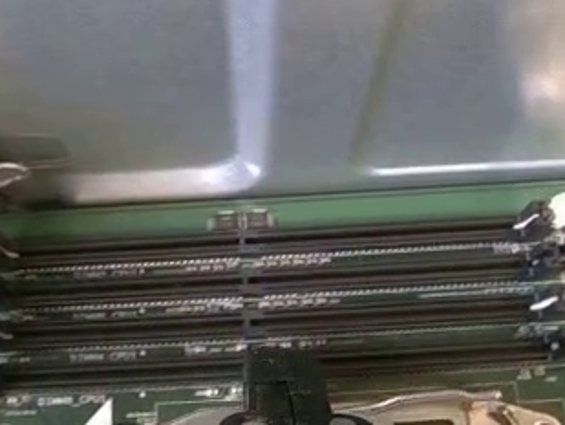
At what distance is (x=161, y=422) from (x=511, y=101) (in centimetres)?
10.7

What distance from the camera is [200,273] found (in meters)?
0.183

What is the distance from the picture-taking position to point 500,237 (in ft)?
0.614

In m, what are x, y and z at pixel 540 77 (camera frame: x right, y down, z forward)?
(0.051, -0.027, 0.147)

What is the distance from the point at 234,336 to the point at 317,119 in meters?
0.058

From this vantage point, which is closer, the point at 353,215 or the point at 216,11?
the point at 216,11

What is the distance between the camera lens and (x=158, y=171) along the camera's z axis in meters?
0.181

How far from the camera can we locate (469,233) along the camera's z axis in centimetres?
18.8

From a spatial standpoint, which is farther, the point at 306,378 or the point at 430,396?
the point at 430,396

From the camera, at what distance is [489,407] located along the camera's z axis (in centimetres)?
17.3

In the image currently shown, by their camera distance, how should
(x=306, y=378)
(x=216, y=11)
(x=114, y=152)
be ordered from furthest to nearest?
(x=114, y=152)
(x=306, y=378)
(x=216, y=11)

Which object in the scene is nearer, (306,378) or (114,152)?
(306,378)

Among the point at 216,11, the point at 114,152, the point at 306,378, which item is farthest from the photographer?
the point at 114,152

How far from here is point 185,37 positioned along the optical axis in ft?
0.418

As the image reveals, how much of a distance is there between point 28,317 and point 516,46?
0.419 feet

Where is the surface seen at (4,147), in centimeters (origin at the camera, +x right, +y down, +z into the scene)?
(-6.4, -1.5, 16.2)

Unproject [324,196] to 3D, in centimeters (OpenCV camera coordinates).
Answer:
(1.1, -0.4, 19.1)

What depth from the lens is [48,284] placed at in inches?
7.08

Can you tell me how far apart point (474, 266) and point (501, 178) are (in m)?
0.025

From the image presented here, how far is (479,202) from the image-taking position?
19.1 centimetres

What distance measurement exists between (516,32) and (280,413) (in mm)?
79

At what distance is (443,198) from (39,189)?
0.343 ft

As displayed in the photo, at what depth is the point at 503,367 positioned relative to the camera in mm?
179
